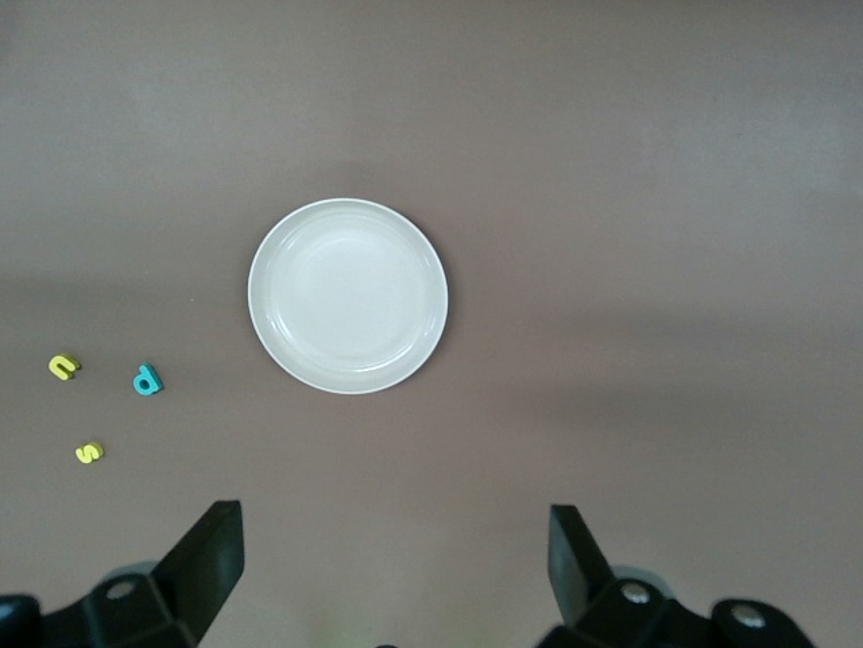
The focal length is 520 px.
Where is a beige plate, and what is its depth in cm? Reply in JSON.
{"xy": [349, 297], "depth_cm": 54.1}
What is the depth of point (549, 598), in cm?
63.3
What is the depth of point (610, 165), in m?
0.51
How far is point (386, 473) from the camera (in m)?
0.59
